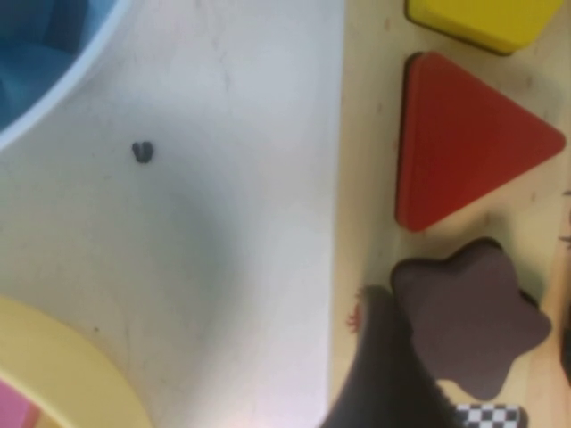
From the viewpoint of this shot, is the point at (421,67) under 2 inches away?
Nope.
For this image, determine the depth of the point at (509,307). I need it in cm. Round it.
The camera is 12 centimetres from the point at (509,307).
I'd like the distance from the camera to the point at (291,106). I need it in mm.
Its depth is about 120 millimetres.
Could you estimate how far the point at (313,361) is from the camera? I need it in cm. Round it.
Close to 13 centimetres.
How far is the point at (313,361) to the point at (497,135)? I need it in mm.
The distance is about 65 millimetres.
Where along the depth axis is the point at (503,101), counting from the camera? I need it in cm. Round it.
Maybe 11 centimetres.
